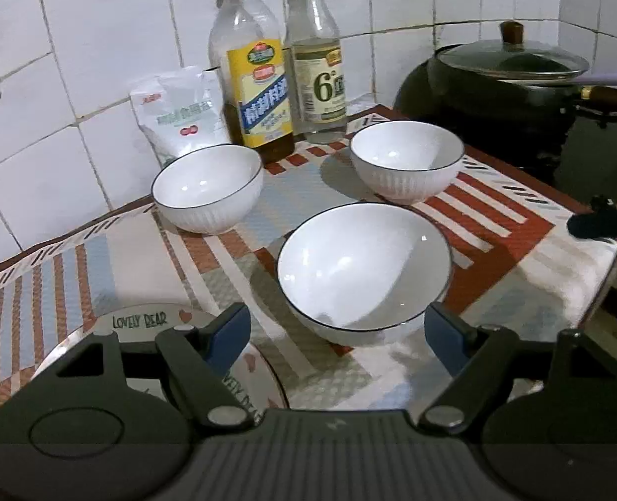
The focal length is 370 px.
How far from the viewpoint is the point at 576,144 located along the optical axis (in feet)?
1.765

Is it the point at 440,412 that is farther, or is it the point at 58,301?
the point at 58,301

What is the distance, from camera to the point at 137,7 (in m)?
0.332

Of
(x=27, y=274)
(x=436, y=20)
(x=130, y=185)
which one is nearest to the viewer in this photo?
(x=27, y=274)

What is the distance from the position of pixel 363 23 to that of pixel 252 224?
373 mm

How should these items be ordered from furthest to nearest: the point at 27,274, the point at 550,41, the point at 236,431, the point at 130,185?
the point at 550,41 > the point at 130,185 > the point at 27,274 > the point at 236,431

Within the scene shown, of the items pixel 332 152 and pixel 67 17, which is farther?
pixel 332 152

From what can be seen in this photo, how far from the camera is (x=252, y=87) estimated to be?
0.407m

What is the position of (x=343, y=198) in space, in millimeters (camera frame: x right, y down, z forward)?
(38, -58, 408)

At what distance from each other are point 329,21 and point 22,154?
431 mm

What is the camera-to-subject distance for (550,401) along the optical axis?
57 mm

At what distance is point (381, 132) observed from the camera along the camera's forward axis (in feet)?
1.332

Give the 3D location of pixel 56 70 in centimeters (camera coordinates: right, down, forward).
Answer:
(-30.0, -20.0, 32.0)

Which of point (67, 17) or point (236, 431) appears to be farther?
point (67, 17)

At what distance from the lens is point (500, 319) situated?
26.2 centimetres

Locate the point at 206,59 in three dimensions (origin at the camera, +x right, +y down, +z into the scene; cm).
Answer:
(-13.5, -24.2, 41.9)

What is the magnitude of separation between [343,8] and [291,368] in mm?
497

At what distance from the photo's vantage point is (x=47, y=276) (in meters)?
0.363

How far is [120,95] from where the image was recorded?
38.5 cm

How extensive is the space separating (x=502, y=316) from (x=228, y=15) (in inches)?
16.71

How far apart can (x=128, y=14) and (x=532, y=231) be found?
1.682 ft

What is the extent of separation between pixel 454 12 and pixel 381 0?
0.634 ft

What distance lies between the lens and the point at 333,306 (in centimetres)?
29.4
